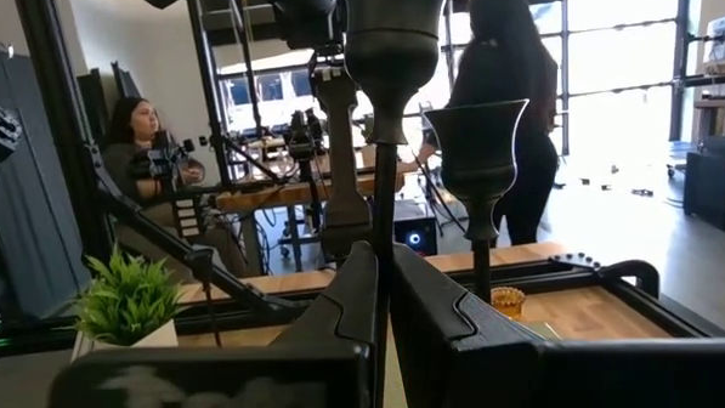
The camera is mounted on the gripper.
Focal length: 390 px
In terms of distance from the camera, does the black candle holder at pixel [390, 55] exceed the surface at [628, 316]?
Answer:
nope
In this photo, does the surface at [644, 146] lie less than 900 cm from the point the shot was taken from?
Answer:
yep
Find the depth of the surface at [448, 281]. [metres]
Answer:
0.081
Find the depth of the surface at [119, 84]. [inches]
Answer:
124.9
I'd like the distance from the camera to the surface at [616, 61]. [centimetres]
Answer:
407.9
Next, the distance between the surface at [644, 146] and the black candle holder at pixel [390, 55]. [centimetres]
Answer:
488.1
